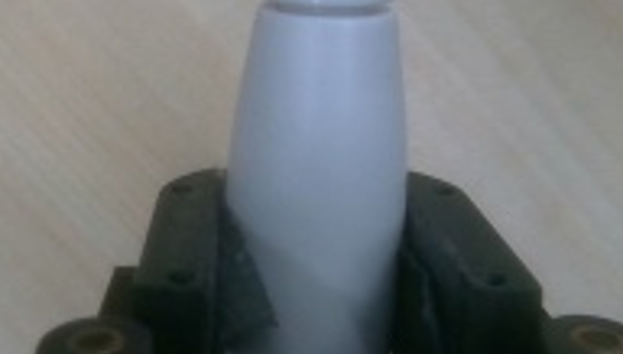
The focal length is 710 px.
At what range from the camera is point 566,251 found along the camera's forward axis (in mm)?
171

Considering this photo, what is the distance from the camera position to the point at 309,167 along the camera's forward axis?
0.08 m

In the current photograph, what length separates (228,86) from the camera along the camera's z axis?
164mm

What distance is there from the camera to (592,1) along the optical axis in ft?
0.57

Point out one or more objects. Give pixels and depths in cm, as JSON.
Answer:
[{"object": "tube", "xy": [326, 99], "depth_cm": 8.3}]

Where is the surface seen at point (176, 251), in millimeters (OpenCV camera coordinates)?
(-15, 8, 78)

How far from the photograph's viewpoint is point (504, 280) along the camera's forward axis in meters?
0.08

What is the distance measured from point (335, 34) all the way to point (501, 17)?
10.1cm

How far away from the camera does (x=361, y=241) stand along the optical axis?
8.7cm

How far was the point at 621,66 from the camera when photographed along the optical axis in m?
0.17

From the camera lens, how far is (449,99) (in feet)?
0.56

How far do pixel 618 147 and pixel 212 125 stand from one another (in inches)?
3.76

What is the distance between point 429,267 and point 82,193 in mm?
101

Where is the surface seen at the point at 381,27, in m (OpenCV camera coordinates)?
(0.008, -0.018, 0.084)

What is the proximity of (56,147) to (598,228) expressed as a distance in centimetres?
12.8

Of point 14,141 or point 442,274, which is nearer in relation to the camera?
point 442,274

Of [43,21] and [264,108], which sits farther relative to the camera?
[43,21]
